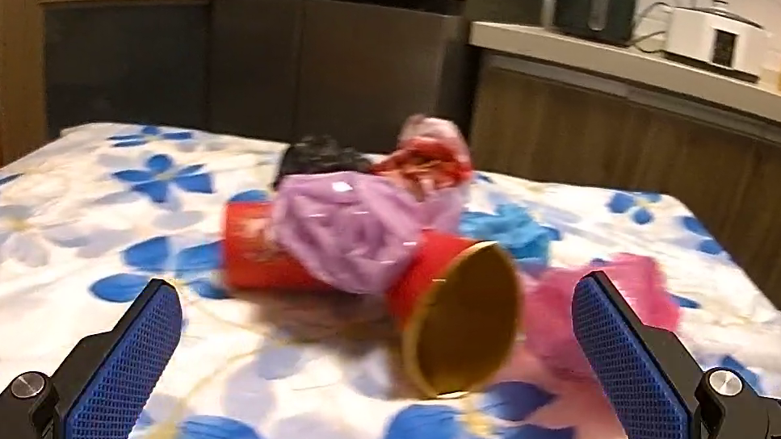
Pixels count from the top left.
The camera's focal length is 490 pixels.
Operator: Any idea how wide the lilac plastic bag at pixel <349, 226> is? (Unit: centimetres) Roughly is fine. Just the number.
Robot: 8
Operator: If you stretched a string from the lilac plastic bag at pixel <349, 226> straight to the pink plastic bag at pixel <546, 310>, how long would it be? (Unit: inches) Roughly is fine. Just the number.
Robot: 4
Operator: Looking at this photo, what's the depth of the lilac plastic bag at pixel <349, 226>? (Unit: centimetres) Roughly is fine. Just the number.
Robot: 24
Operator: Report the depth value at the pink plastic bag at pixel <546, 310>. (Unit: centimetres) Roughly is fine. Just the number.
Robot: 21
